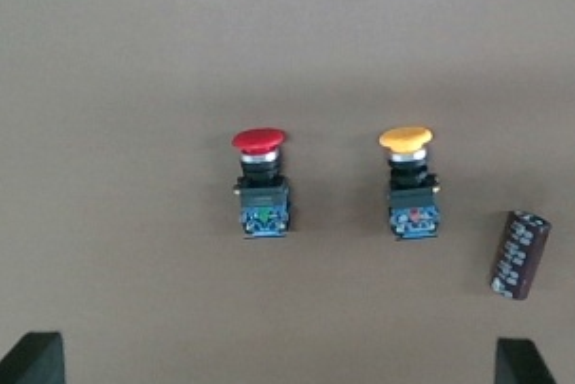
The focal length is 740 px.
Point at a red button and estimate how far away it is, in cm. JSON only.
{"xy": [260, 141], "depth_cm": 53.8}
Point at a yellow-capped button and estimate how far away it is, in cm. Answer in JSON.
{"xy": [403, 141], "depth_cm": 53.4}
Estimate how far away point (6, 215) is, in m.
0.58
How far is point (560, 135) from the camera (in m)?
0.56
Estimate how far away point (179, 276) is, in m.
0.59
